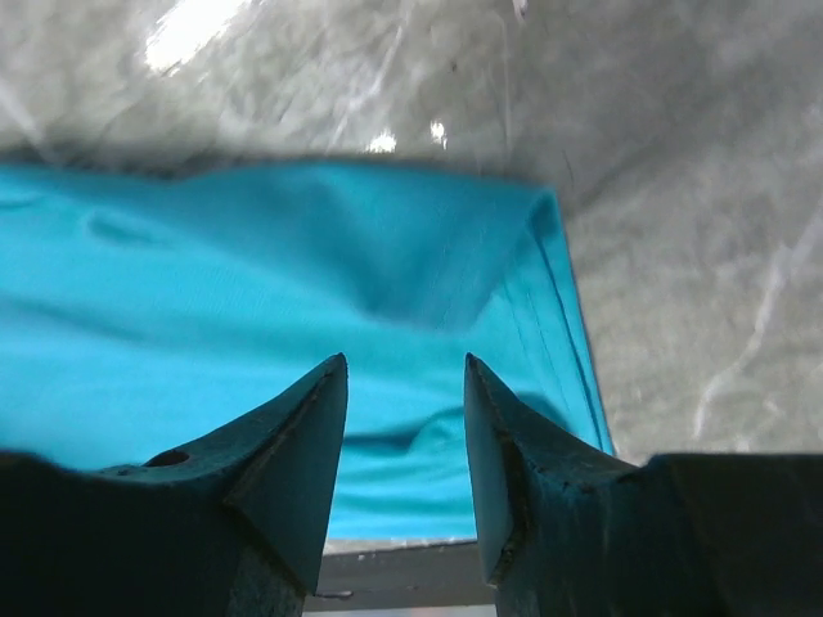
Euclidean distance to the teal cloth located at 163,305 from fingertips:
118 millimetres
